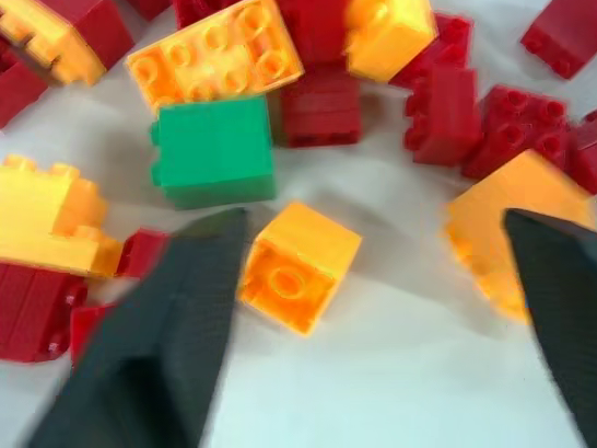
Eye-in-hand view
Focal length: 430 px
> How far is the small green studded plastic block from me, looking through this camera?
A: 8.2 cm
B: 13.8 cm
B
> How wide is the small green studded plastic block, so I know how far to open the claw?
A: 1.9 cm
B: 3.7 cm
B
